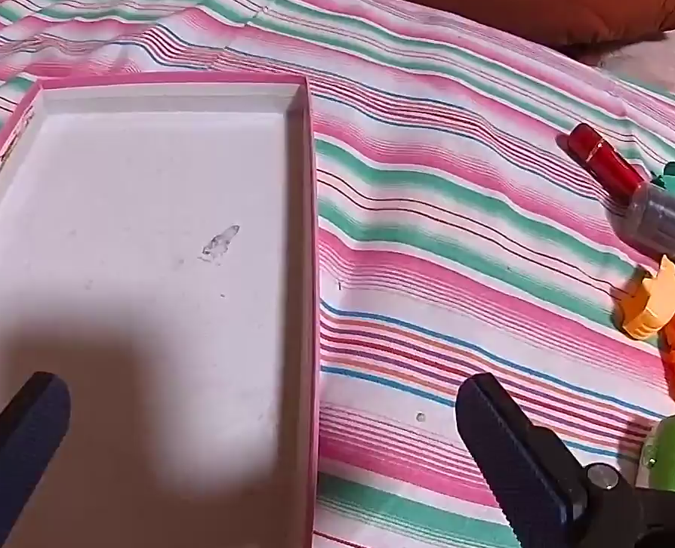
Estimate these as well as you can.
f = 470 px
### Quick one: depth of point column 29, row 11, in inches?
13.8 inches

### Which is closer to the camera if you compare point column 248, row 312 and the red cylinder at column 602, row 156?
Point column 248, row 312

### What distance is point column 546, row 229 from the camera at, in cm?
27.0 centimetres

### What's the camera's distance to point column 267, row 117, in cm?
28.2 centimetres

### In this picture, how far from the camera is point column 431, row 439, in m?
0.189 metres

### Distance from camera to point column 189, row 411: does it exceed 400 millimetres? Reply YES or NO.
NO

